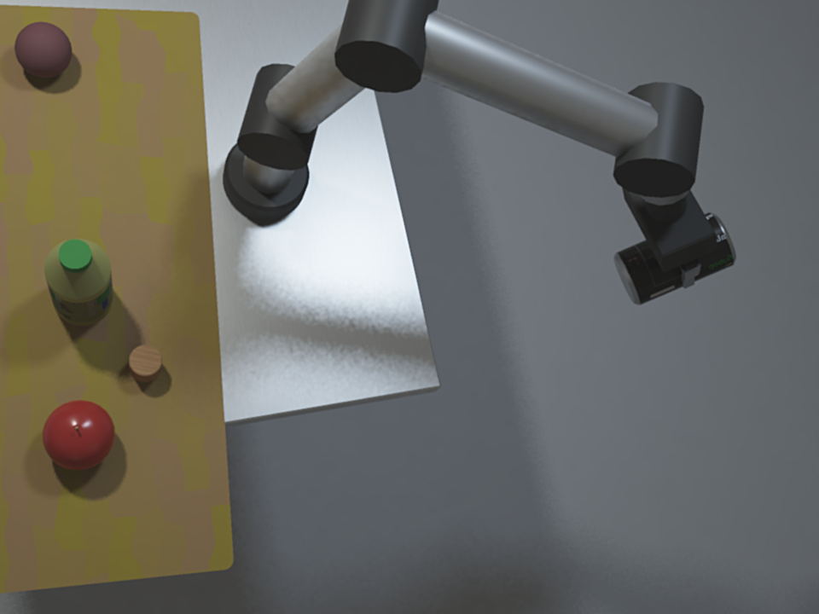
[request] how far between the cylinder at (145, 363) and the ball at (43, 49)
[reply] Measured in 3D, the distance from the cylinder at (145, 363) to the ball at (43, 49) is 365 mm.
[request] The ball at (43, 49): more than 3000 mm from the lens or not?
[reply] No
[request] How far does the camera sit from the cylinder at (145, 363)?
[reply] The cylinder at (145, 363) is at a depth of 1059 mm.
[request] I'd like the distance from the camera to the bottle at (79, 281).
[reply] By my estimate, the bottle at (79, 281) is 981 mm from the camera.
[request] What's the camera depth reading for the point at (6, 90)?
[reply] The distance from the camera to the point at (6, 90) is 1140 mm.
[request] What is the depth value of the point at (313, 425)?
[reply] Looking through the camera, the point at (313, 425) is about 1947 mm away.
